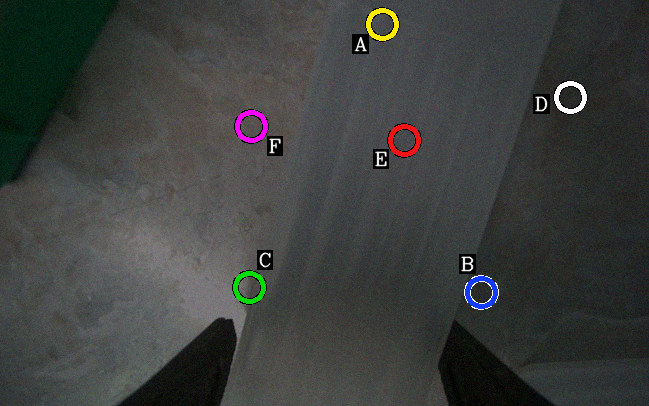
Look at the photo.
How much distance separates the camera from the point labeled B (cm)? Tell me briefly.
The z-distance from the camera to the point labeled B is 10.5 cm.
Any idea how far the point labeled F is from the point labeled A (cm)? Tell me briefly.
Straight-line distance, the point labeled F to the point labeled A: 6.8 cm.
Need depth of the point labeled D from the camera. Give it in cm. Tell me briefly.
In this image, the depth of the point labeled D is roughly 9.5 cm.
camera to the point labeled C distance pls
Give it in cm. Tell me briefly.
In camera coordinates, the point labeled C has a depth of 10.8 cm.
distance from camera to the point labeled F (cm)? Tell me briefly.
The point labeled F lies at roughly 10.0 cm from the camera.
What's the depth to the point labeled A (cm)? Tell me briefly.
The camera sees the point labeled A at a depth of 9.4 cm.
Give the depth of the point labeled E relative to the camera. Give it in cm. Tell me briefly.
In this image, the depth of the point labeled E is roughly 9.9 cm.
